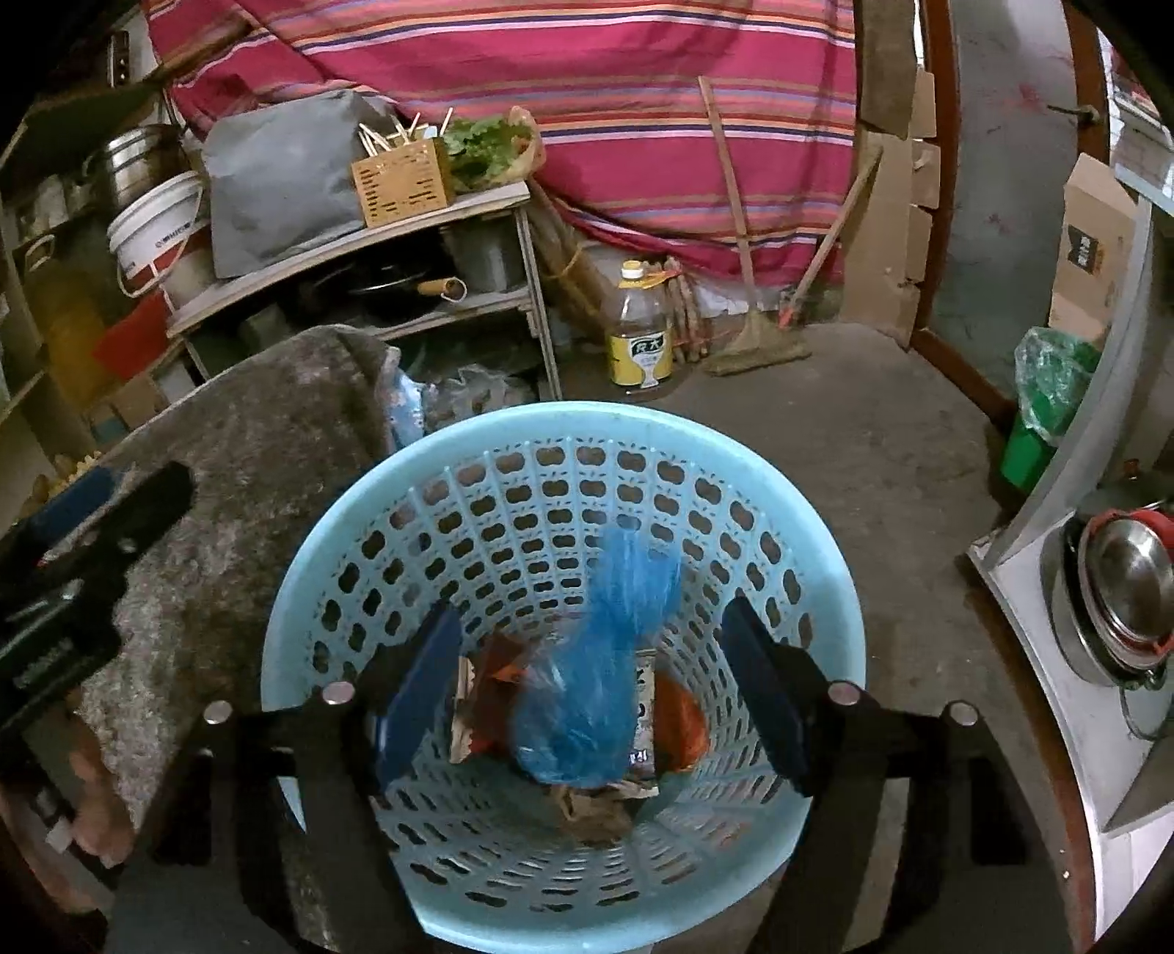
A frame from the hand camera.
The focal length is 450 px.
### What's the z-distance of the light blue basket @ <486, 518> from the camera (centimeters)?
roughly 27.3 cm

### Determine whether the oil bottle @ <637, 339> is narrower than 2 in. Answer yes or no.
no

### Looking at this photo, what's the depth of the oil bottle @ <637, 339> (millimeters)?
roughly 968 mm

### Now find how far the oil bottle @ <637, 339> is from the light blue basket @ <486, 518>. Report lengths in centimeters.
roughly 79.2 cm

